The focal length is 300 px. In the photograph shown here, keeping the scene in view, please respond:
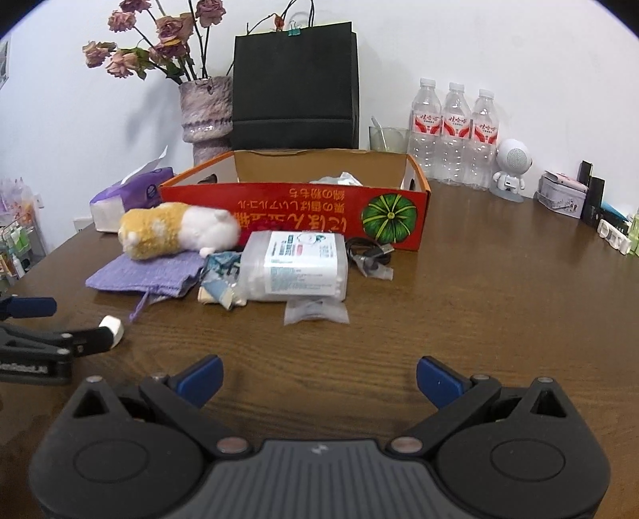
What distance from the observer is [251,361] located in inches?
7.65

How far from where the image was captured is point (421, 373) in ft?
0.41

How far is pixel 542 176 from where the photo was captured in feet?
1.70

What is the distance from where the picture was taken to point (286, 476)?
0.05 meters

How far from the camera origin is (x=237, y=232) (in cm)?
29.2

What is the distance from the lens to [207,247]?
0.28 meters

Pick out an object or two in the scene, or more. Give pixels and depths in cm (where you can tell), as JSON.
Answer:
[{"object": "small clear packet", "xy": [315, 311]}, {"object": "plush hamster", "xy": [175, 231], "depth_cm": 28.3}, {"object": "small white cap", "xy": [112, 325]}, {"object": "black cable", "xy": [368, 249]}, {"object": "purple knitted pouch", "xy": [143, 276], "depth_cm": 25.4}, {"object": "red cardboard box", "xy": [304, 216], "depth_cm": 31.5}]

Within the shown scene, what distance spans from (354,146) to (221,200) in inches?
12.46

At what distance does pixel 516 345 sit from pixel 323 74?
0.52 metres

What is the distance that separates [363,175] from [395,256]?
9.56 inches

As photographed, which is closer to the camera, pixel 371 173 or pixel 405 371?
pixel 405 371

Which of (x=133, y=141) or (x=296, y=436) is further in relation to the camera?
(x=133, y=141)

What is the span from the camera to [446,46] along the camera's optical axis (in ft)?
1.39

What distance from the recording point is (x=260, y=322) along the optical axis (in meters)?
0.23

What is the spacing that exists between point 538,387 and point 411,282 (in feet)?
0.66

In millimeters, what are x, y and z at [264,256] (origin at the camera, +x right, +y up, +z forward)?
(-43, 24, 224)

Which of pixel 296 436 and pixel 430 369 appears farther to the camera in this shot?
pixel 296 436

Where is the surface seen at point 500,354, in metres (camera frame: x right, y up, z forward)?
(0.136, -0.050, 0.191)
